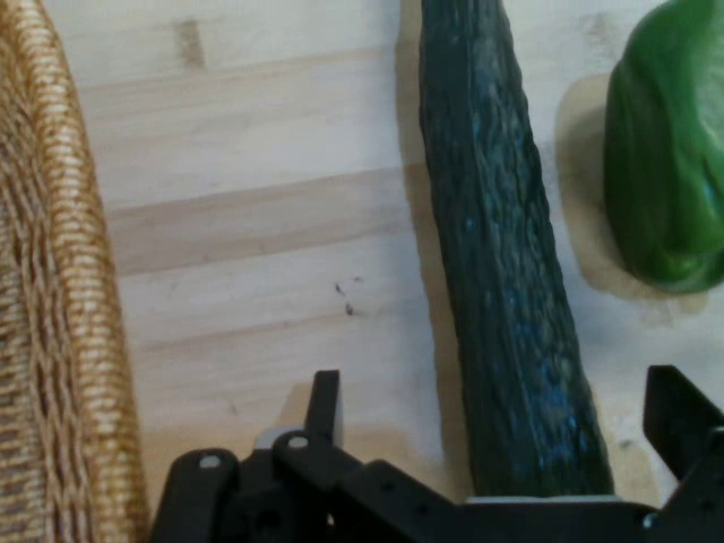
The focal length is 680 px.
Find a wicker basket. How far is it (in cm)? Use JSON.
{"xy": [44, 283], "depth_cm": 21.7}
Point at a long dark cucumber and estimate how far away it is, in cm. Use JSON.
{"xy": [498, 248], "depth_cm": 20.0}
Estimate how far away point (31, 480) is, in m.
0.203
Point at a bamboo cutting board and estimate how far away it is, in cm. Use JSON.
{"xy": [260, 227], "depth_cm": 23.3}
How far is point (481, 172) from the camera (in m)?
0.204
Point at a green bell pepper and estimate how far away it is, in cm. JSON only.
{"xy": [666, 170], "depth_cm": 19.0}
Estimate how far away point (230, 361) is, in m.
0.221
